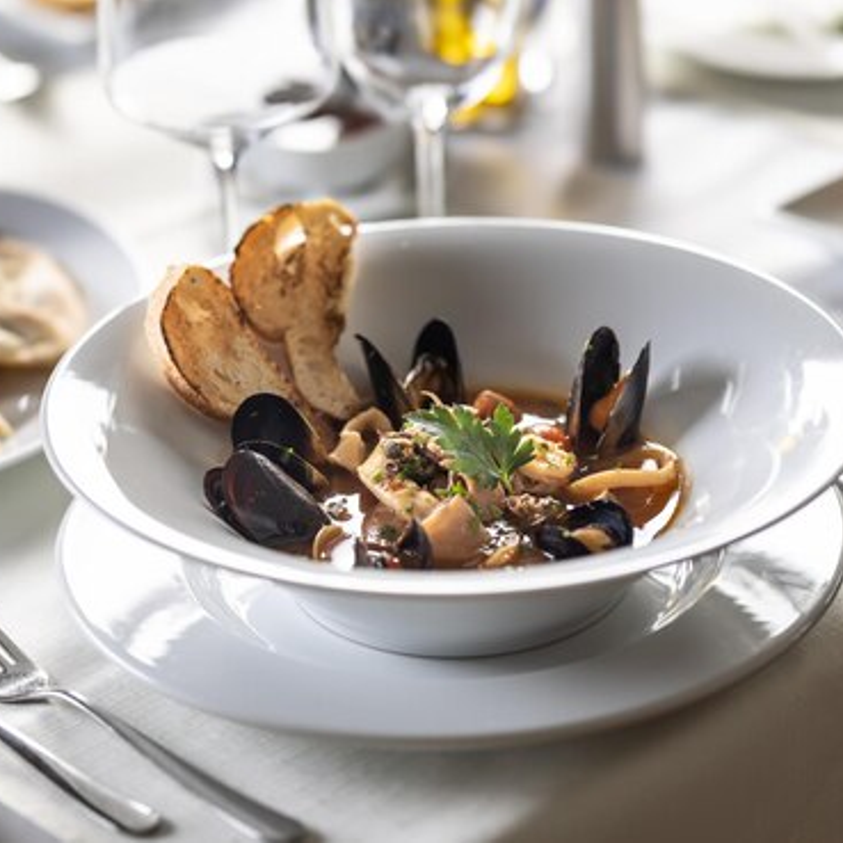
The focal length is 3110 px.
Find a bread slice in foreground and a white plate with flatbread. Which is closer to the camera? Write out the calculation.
Bread slice in foreground: at (302, 293), depth ~ 109.4 cm
White plate with flatbread: at (1, 387), depth ~ 120.6 cm
Depths: 109.4 < 120.6
Closer to the camera: bread slice in foreground
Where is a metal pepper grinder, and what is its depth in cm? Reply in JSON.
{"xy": [611, 51], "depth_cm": 137.5}
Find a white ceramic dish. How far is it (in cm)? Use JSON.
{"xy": [510, 336], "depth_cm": 111.3}
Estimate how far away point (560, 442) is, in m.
1.055
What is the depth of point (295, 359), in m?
1.092
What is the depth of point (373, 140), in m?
1.345
